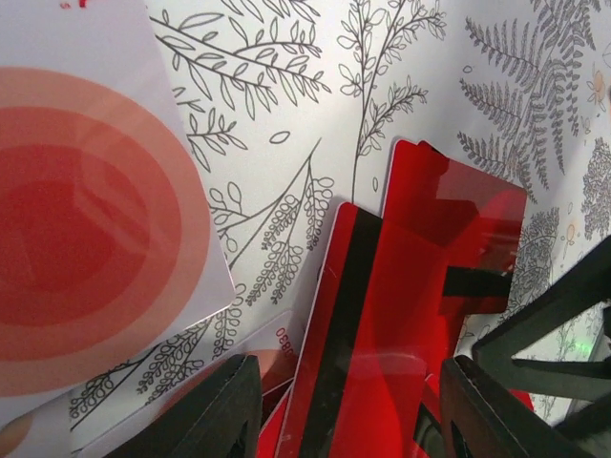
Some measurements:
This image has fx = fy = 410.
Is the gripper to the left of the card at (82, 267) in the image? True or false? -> False.
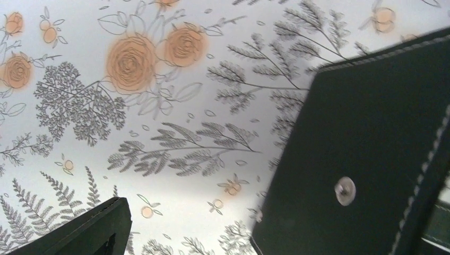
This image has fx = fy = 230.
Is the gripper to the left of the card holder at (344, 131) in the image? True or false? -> True.
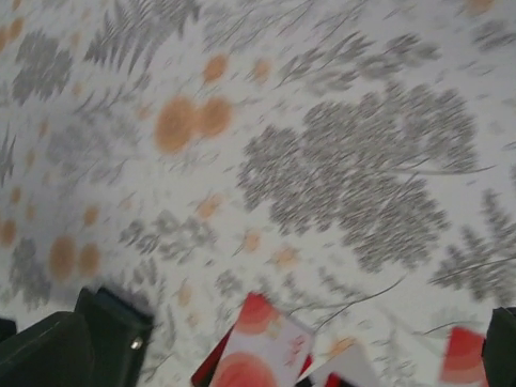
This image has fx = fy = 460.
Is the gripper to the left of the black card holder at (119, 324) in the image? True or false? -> False.
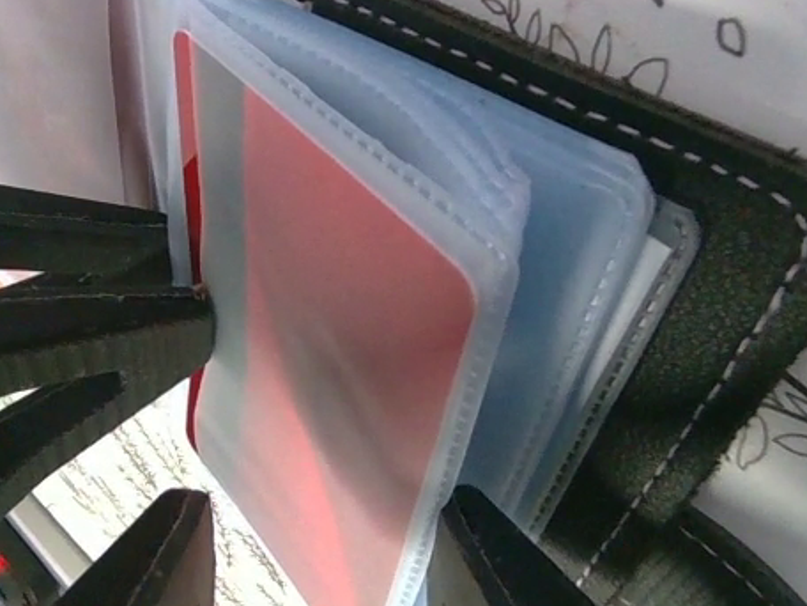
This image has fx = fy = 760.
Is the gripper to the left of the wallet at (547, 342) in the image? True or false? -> True.
